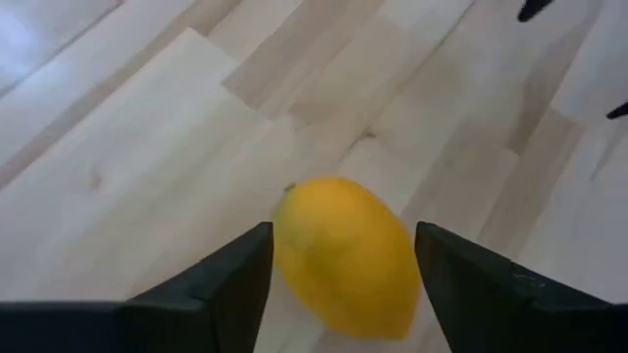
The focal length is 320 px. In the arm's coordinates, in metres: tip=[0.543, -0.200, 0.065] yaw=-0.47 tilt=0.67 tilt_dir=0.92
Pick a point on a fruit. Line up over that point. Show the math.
Fruit: at (343, 257)
Spot straight below the gripper: (340, 238)
Error right in the image ≈ 0.001 m
Error up in the image ≈ -0.006 m
Image right, in the arm's axes = (cos(yaw), sin(yaw)) = (cos(-0.47), sin(-0.47)) = (0.892, -0.453)
Image up, in the arm's axes = (-sin(yaw), cos(yaw)) = (0.453, 0.892)
Move = error right × image right + error up × image up = 0.001 × (0.892, -0.453) + (-0.006) × (0.453, 0.892) = (-0.002, -0.006) m
New position = tip + move = (0.543, -0.200) + (-0.002, -0.006) = (0.541, -0.206) m
Length of the move = √((-0.002)² + (-0.006)²) = 0.006 m
Lined up to begin with (within 0.02 m)? 0.006 < 0.02, so yes
